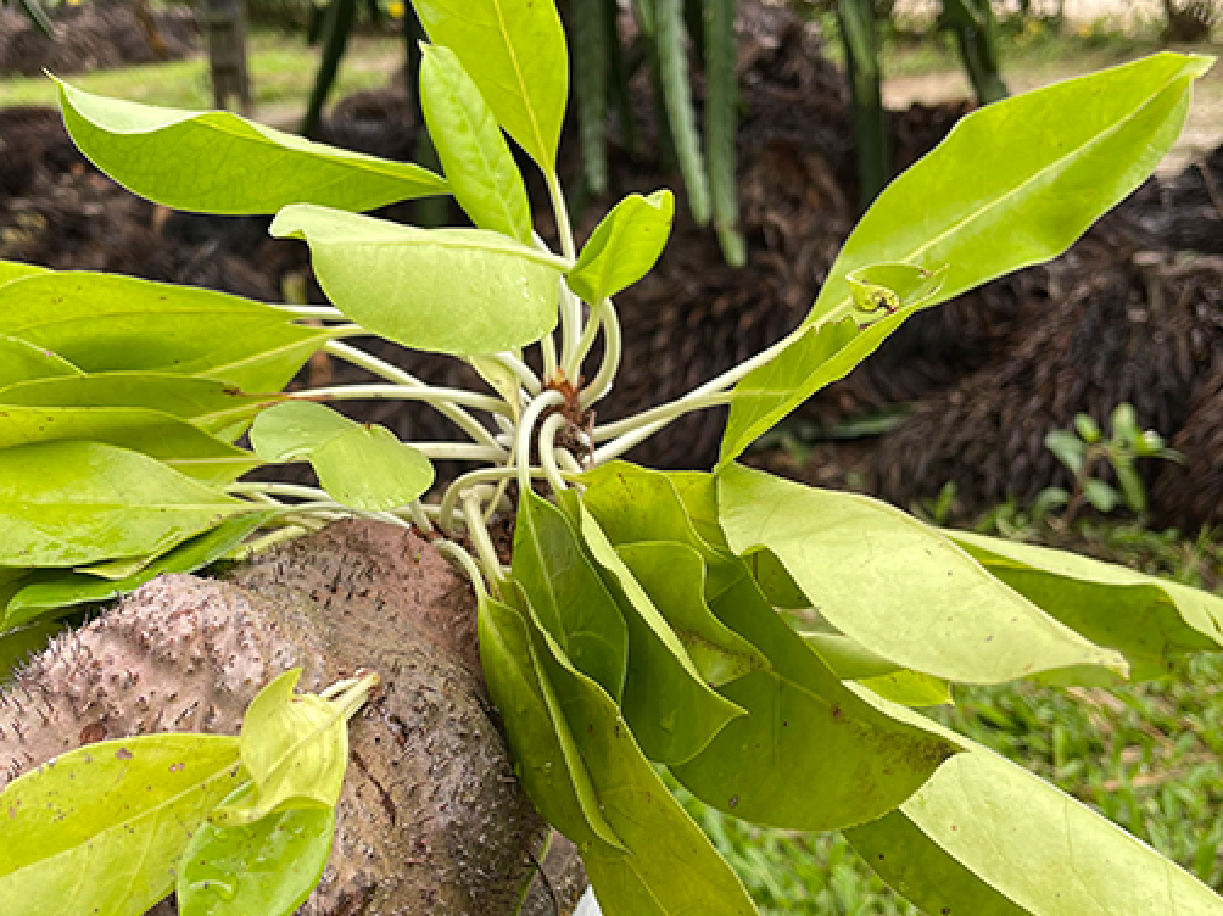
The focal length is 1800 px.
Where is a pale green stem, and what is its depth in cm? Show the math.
Position in the image: (680, 405)
Edges: (595, 456), (800, 330)
Size in the image = √((800 - 595)² + (456 - 330)²) = 241 px
Actual size ≈ 7.7 cm
Distance from the camera = focal length × actual size / size in the image = 1800 × 7.7 / 241 = 57.5 cm
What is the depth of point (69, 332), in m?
0.543
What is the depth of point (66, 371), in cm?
53.6
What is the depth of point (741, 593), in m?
0.496
